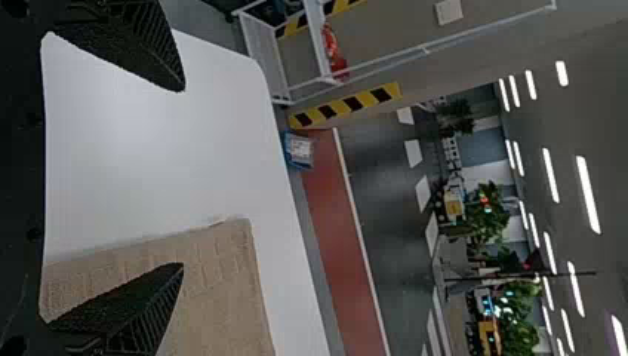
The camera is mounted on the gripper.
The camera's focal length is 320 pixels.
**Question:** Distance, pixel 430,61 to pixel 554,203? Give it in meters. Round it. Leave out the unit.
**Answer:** 7.6

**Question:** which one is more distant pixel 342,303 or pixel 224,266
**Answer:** pixel 342,303

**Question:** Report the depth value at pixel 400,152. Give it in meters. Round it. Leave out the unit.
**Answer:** 6.0

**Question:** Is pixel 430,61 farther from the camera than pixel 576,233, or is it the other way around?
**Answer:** pixel 576,233

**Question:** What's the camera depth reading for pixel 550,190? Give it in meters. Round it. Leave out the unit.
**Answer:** 7.5

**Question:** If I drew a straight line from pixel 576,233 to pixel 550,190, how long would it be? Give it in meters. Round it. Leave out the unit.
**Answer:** 1.6

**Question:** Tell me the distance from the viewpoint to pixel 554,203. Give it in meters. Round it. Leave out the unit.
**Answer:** 7.4

